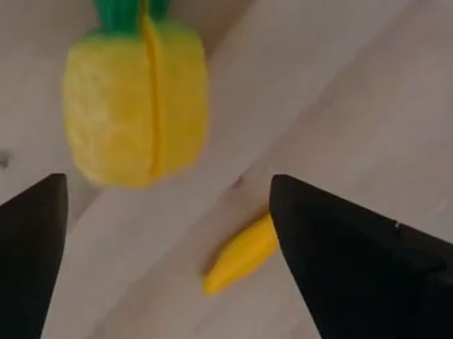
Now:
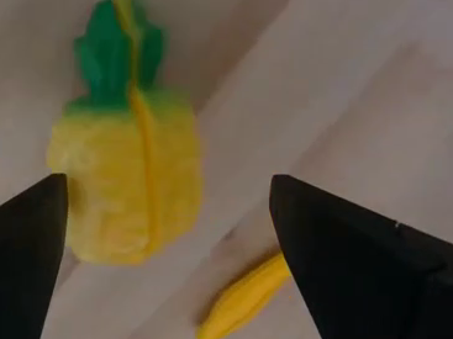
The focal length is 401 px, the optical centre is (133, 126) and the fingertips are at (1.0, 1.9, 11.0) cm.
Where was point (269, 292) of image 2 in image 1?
[271, 245]
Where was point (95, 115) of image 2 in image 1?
[105, 41]
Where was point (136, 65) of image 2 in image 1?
out of view
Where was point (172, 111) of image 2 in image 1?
[181, 40]
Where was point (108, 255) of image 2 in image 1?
[116, 176]
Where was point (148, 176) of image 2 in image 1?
[155, 99]
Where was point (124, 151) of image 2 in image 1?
[132, 76]
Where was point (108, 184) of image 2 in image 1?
[116, 107]
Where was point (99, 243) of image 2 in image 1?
[108, 161]
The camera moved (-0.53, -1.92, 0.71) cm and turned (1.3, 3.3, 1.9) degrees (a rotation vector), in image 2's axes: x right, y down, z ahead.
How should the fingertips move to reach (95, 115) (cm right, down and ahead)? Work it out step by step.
Same point in image 1: (105, 41)
Lens distortion: small
With the camera's turn undone = (105, 41) rotated by (-1.3, -3.3, -1.9) degrees = (79, 51)
Parallax in y = 51 - 115 = -64 px
Pixels from centre = 51 - 126 = -75 px
Depth = (focal length × move down - pixels from centre × move ahead) / parallax = (401 × (-1.92) - (-75) × 0.71) / (-64) = (-769.92 - (-53.25)) / (-64) = -716.67 / (-64) = 11.2 cm
Right of the camera = (x - centre x) × depth / focal length = (95 - 133) × 11.2 / 401 = -1.1 cm
Down from the camera = (y - centre y) × depth / focal length = (115 - 126) × 11.2 / 401 = -0.3 cm
Offset = (right, down, depth) - fingertips = (-1.1, -0.3, 11.2) - (1.0, 1.9, 11.0) = (-2.1, -2.2, 0.2) cm
If I closed now, would that point be between the fingertips? no
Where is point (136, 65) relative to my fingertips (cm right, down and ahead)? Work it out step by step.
Same point in image 1: out of view, so can't triangulate
Depth ≈ 11.5 cm
Right of the camera = (x - centre x) × depth / focal length = (136 - 133) × 11.5 / 401 = 0.1 cm
Down from the camera = (y - centre y) × depth / focal length = (65 - 126) × 11.5 / 401 = -1.7 cm
Offset = (right, down, depth) - fingertips = (0.1, -1.7, 11.5) - (1.0, 1.9, 11.0) = (-0.9, -3.6, 0.5) cm
If I closed now, would that point be between the fingertips? no
